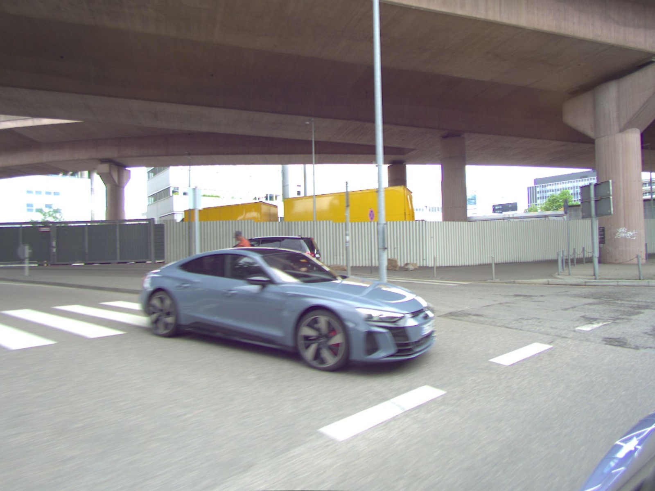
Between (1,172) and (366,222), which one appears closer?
(366,222)

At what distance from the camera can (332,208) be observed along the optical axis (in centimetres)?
2554

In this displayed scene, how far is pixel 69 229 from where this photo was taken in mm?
22928

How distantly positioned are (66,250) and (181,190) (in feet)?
126

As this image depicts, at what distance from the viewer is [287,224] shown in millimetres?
23051

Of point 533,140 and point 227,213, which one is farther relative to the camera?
point 533,140

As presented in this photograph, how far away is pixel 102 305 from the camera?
9.09 metres

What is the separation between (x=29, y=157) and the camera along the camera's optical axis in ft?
132

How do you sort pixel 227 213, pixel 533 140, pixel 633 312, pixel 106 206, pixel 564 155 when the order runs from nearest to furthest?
pixel 633 312 → pixel 227 213 → pixel 533 140 → pixel 106 206 → pixel 564 155

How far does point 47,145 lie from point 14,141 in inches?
139

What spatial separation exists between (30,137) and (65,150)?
346 centimetres

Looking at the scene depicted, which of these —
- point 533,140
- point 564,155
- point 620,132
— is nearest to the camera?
point 620,132

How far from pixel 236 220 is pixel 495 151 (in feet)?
94.0

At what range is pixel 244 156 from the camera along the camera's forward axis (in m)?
40.0

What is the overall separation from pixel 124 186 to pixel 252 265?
135 ft

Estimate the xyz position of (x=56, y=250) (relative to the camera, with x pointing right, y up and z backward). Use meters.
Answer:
(-15.88, -0.27, -22.84)

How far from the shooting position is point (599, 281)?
14.9 metres

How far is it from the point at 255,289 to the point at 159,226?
65.0 ft

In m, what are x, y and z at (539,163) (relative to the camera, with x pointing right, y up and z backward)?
(23.35, 8.70, -46.35)

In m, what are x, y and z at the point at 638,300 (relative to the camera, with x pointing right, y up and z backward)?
(7.90, -1.34, -10.91)

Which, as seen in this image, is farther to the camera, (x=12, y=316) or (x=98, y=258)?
(x=98, y=258)

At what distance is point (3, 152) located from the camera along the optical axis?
135ft

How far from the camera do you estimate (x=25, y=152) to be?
40.3m
